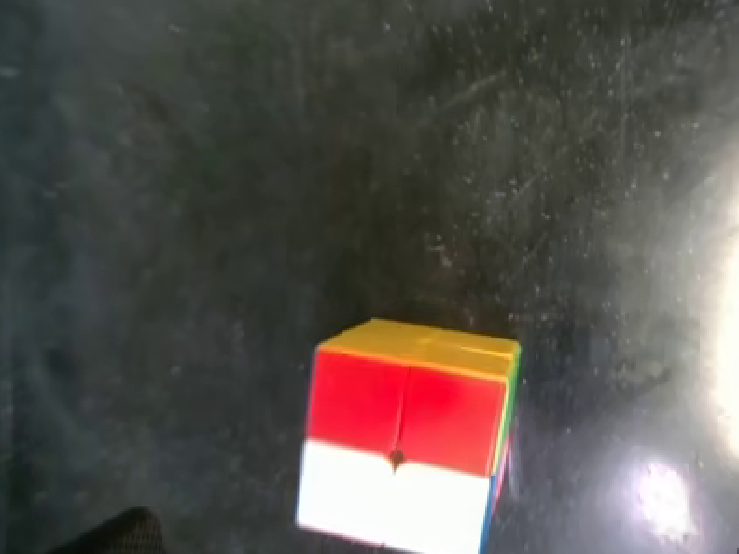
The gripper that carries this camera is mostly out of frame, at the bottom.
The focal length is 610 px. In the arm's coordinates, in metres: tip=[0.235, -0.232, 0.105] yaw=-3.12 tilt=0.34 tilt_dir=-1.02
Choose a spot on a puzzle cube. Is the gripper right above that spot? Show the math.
Puzzle cube: at (413, 383)
Going straight down, the gripper lands at: (503, 413)
Offset right in the image ~ -0.024 m
Offset up in the image ~ 0.007 m
Image right, in the arm's axes = (cos(yaw), sin(yaw)) = (cos(-3.12), sin(-3.12)) = (-1.000, -0.022)
Image up, in the arm's axes = (-sin(yaw), cos(yaw)) = (0.022, -1.000)
Move = offset right * image right + offset up * image up = -0.024 * (-1.000, -0.022) + 0.007 * (0.022, -1.000) = (0.024, -0.006) m
Goal = tip + move = (0.235, -0.232) + (0.024, -0.006) = (0.259, -0.238) m
Distance to move = sqrt(0.024**2 + (-0.006)**2) = 0.025 m
Lined up (within 0.02 m)? 0.025 >= 0.02, so no
